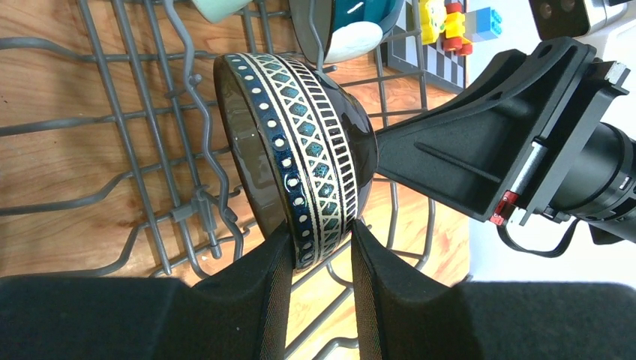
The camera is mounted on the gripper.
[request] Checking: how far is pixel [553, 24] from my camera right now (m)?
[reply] about 0.202 metres
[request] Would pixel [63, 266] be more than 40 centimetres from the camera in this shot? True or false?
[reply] false
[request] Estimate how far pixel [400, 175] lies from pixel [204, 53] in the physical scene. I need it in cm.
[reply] about 14.0 centimetres
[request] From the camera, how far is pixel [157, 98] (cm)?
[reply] about 18.1 centimetres
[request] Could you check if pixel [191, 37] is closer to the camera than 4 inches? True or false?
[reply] false
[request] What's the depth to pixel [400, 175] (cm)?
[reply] about 17.7 centimetres
